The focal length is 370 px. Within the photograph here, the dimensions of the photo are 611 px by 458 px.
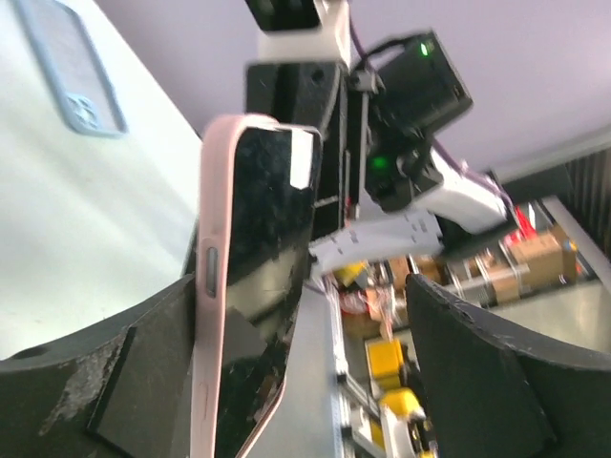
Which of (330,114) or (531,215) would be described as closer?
(330,114)

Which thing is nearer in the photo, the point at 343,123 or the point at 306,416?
the point at 343,123

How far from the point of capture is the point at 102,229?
15.63 inches

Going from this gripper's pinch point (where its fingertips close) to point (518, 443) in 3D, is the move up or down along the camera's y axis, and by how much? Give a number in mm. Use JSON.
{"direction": "down", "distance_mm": 23}

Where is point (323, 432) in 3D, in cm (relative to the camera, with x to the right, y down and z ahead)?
(2.8, 39.7, 73.2)

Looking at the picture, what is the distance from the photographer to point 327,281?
1.11 meters

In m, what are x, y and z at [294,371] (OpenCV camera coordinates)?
(-0.027, 0.266, 0.708)

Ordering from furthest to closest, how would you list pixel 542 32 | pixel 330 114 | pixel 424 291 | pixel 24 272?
pixel 542 32
pixel 24 272
pixel 330 114
pixel 424 291

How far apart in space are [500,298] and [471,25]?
13.998ft

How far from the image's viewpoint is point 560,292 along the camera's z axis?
4.20 metres

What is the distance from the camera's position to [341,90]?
0.22 m

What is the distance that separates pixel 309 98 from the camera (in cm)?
20.5

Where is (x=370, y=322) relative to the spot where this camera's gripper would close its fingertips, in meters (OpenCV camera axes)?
(0.686, 0.977, 3.966)

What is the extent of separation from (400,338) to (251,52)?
4.05 meters

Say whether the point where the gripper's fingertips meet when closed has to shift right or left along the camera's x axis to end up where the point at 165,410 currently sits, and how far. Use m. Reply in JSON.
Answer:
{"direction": "left", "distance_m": 0.039}

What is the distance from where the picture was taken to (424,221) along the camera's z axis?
52.5 cm

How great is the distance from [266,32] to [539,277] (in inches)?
190.28

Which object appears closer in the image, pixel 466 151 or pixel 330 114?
pixel 330 114

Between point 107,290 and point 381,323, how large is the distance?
395.1 cm

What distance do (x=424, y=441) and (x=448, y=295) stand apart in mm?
1068

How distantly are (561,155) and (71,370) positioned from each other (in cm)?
99.5

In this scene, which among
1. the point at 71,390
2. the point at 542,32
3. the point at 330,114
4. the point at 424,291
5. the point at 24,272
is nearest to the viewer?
the point at 71,390

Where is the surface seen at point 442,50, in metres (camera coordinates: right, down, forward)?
(0.089, -0.121, 0.246)

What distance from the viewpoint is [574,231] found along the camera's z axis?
4280 mm

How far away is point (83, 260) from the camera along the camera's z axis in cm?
36.2

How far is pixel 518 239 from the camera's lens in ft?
14.28

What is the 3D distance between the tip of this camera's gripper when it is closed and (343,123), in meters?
0.12
